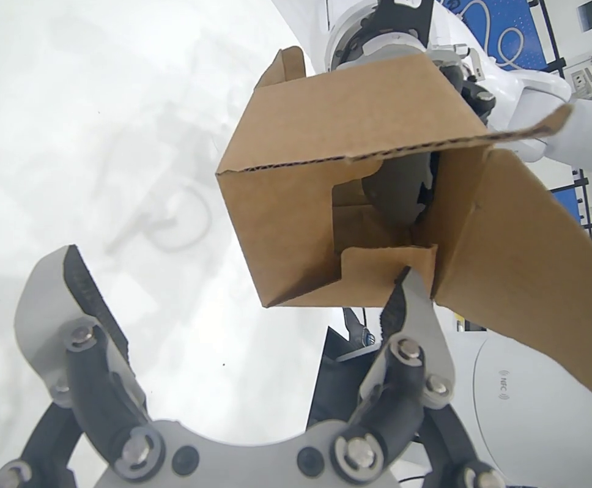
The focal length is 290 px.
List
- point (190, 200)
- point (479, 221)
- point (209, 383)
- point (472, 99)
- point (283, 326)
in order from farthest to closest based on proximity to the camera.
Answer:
point (283, 326), point (190, 200), point (209, 383), point (472, 99), point (479, 221)

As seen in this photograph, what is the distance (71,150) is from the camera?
22.6 centimetres

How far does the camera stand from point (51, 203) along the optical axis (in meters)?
0.207

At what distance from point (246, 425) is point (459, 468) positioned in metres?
0.304

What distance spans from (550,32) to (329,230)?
11.627 feet

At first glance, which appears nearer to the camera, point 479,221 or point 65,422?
point 65,422

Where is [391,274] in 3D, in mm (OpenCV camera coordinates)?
(39, 13, 128)

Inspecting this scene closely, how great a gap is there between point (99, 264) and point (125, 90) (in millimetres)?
181

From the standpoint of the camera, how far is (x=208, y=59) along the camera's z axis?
37.3 cm

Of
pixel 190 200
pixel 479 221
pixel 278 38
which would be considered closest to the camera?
pixel 479 221

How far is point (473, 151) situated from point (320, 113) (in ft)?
0.167

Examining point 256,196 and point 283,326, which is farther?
point 283,326

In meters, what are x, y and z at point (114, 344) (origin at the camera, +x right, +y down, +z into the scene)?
(-0.053, 0.030, 0.078)

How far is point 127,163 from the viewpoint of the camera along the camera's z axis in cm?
26.4

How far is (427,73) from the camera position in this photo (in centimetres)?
12.0

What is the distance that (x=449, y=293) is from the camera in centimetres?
12.6

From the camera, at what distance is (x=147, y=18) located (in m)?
0.311

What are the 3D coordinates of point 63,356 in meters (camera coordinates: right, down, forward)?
(-0.063, 0.031, 0.069)

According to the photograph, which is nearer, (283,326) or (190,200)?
(190,200)

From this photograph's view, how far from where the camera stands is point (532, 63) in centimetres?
256.5

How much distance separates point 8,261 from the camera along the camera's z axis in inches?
6.97

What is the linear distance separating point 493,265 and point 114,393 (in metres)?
0.118

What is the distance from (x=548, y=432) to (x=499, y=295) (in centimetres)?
39.6
